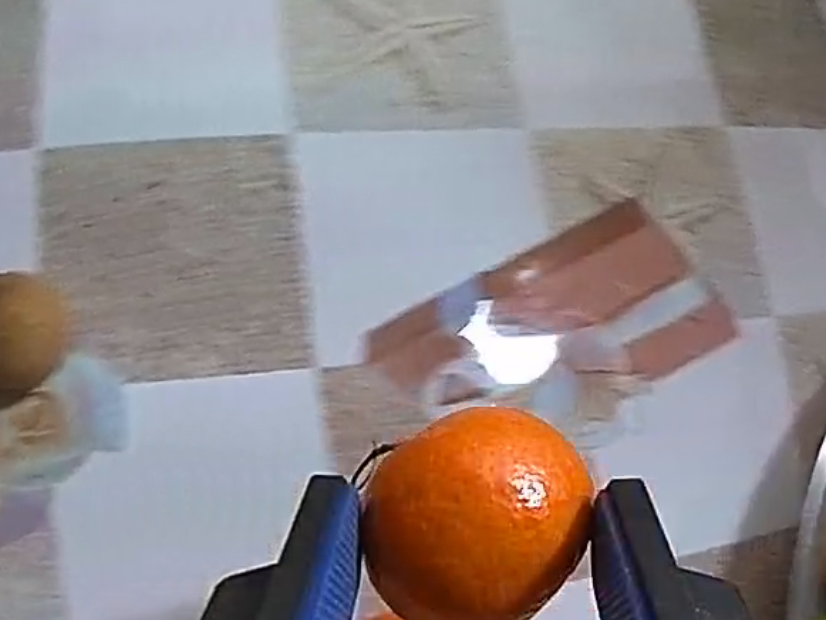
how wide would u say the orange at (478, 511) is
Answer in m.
0.036
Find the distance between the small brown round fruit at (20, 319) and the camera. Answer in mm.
170
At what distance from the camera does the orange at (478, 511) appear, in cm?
11.8
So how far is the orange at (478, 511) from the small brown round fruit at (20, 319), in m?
0.113
